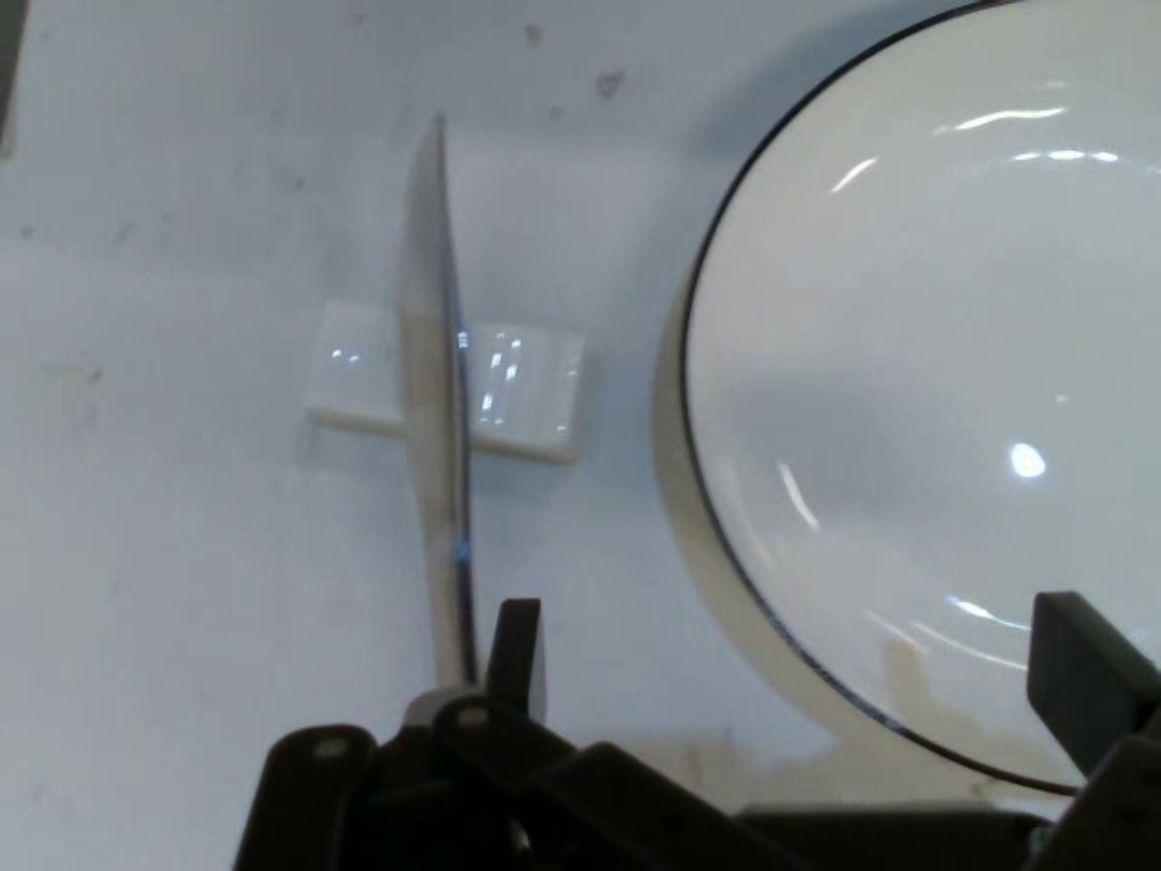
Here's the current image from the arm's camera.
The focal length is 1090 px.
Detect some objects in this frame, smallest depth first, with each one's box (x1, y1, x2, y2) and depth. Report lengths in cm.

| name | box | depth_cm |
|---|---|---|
| white plate | [684, 0, 1161, 788] | 28.3 |
| silver knife | [397, 116, 477, 686] | 29.6 |

